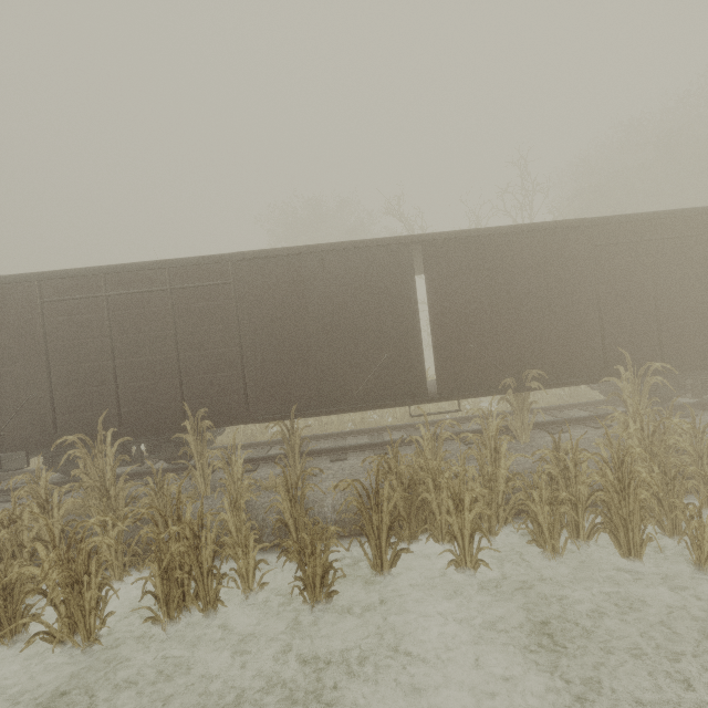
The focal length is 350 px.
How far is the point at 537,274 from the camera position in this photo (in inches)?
310

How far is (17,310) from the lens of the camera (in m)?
7.39

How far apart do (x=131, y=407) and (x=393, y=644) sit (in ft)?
21.5

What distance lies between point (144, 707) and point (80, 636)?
57.9 inches

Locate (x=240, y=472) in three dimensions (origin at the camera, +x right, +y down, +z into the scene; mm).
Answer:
(-2143, 2248, 6691)

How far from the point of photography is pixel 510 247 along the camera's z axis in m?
7.82

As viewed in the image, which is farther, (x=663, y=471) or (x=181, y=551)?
(x=663, y=471)

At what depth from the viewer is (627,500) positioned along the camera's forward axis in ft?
15.5

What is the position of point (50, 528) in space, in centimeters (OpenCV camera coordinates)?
(-375, 215, 438)

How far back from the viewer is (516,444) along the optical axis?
7871mm

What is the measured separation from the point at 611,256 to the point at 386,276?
5.09 meters

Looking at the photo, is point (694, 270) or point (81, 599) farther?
point (694, 270)

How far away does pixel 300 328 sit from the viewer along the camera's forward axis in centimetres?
764

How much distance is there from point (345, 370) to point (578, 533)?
4848 millimetres

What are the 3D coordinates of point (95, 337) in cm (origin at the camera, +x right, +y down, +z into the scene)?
(-544, -34, 746)

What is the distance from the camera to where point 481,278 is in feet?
25.6

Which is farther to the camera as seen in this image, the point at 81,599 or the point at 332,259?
the point at 332,259

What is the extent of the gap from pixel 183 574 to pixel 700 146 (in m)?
29.8

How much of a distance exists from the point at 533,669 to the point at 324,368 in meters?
5.54

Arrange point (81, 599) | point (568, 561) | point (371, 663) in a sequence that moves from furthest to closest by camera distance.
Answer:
point (568, 561), point (81, 599), point (371, 663)

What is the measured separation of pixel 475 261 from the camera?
7.78m

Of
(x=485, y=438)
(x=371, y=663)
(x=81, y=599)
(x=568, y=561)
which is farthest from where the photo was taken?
(x=485, y=438)

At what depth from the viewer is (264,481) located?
7449 millimetres
